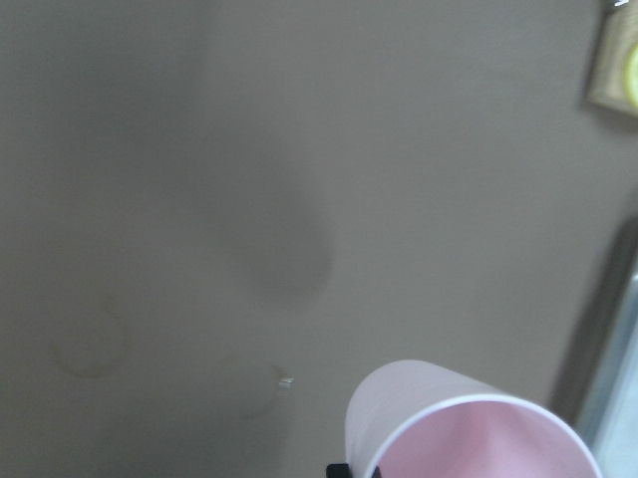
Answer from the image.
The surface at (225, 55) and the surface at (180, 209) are 10 centimetres apart.
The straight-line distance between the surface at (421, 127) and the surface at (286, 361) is 18 centimetres.
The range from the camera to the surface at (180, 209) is 29 centimetres.
